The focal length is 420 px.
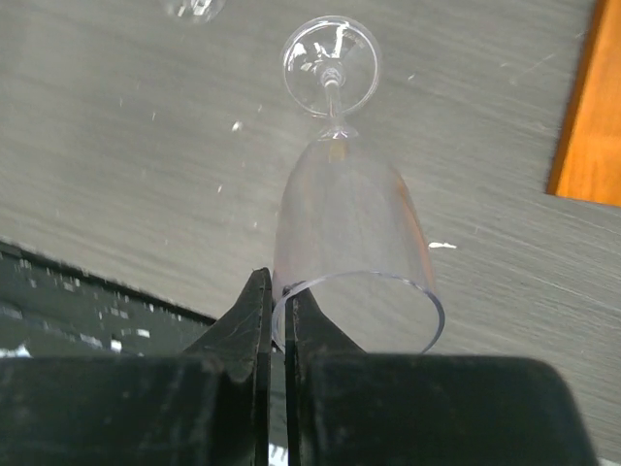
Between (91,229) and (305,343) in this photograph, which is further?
(91,229)

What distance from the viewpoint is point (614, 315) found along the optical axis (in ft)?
1.435

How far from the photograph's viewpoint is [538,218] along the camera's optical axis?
1.384ft

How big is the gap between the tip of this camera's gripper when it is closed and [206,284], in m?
0.296

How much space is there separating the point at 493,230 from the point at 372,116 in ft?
0.538

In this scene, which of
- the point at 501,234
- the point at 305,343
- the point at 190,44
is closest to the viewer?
the point at 305,343

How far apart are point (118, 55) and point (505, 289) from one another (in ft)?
1.459

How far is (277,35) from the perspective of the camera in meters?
0.393

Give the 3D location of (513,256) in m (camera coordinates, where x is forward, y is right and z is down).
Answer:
(0.427, 0.202, 0.024)

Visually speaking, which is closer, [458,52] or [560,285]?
[458,52]

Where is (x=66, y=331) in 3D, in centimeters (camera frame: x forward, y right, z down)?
(43.0, -26.0, 10.5)

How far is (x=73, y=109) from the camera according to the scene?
15.70 inches

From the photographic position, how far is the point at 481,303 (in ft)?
1.422

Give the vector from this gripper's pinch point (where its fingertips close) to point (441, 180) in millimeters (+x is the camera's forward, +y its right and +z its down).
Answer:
(266, 137, -69)

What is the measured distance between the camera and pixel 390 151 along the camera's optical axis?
41.0 centimetres

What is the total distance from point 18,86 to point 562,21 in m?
0.520

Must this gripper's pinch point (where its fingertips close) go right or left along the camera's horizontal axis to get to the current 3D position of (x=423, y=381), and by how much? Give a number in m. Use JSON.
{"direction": "right", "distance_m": 0.020}

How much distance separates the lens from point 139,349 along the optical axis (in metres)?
0.434

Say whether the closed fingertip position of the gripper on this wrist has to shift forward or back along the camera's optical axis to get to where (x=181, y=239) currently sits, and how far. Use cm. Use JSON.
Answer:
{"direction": "forward", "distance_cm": 27.0}

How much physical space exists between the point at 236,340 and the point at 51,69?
42.9 centimetres

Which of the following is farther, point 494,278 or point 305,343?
point 494,278

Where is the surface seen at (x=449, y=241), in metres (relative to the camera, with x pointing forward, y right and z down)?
(0.424, 0.138, 0.008)

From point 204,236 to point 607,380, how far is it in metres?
0.443

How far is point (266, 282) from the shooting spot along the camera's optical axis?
0.130 meters

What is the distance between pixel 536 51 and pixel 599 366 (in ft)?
1.057

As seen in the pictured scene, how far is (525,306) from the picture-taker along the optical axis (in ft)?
1.426

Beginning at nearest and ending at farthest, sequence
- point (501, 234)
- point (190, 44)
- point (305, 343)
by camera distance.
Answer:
point (305, 343) → point (190, 44) → point (501, 234)
